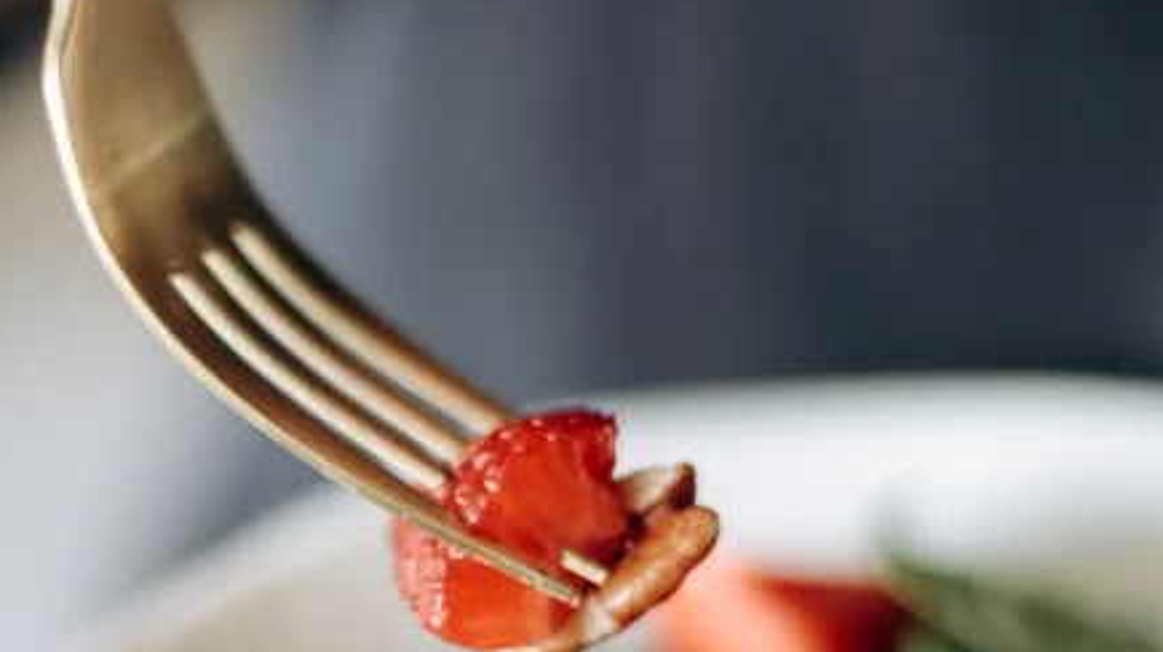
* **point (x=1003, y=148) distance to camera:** 39.2 centimetres
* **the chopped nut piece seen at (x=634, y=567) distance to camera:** 23.7 centimetres
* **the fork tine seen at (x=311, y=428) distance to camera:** 23.9 centimetres
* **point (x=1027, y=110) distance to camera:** 39.0 centimetres
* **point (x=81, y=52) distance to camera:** 23.9 centimetres
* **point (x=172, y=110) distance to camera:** 24.8 centimetres
